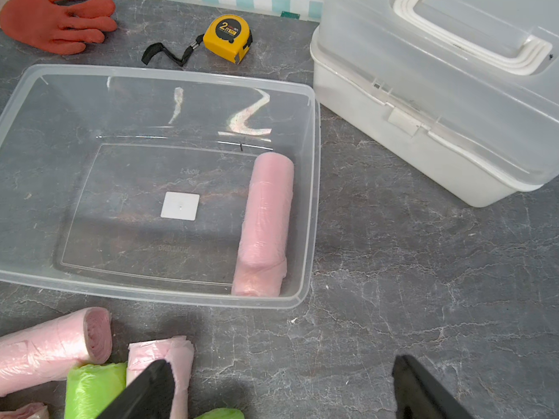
> If the frame stays fixed, which way must the picture move to put the handle in the centre, right or left?
left
> Which direction of camera yaw, right or left, would bring the handle closer to the middle of the image?
right
> In a nearest-first ordering of the handle and the yellow tape measure by distance from the camera, would placing the yellow tape measure second be correct or wrong?
correct
